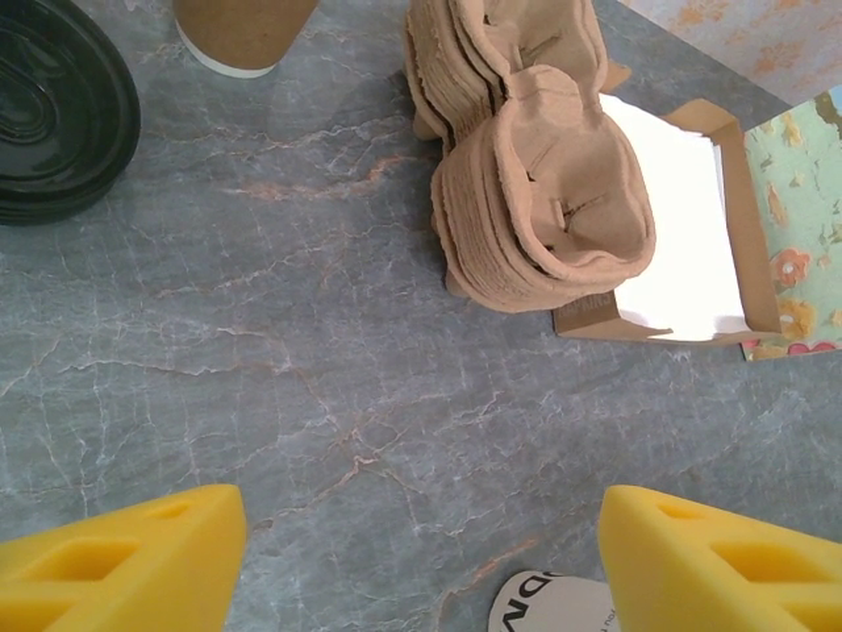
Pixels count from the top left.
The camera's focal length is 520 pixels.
[INFO] range to the pulp cup carriers from gripper tips: 26.1 cm
